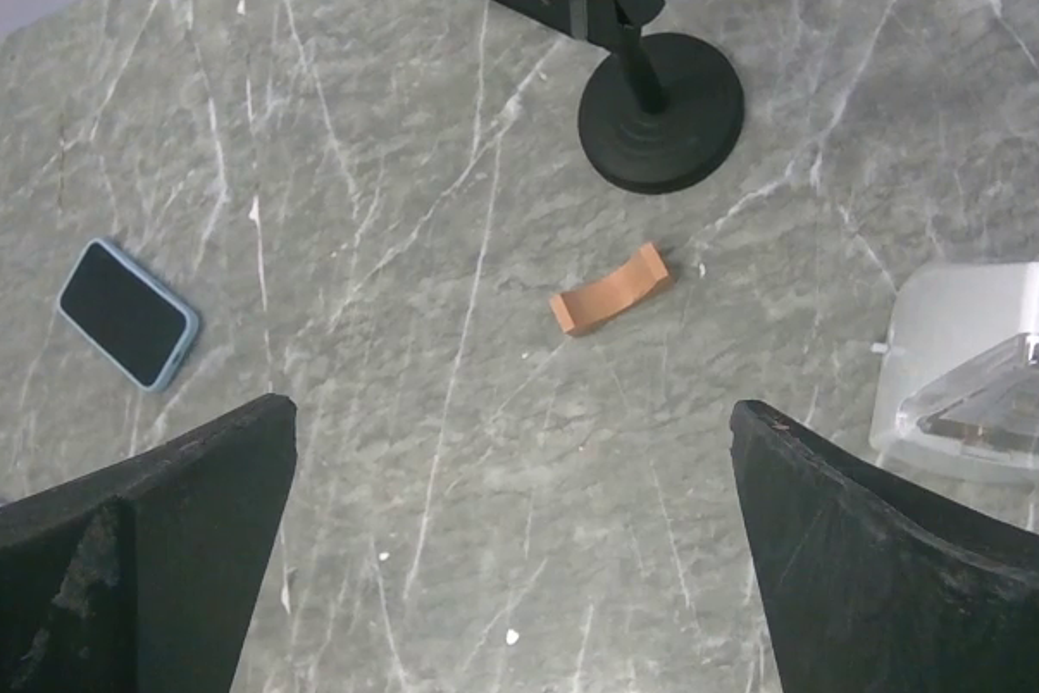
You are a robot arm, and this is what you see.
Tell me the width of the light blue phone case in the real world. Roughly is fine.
0.08 m
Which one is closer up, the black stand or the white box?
the white box
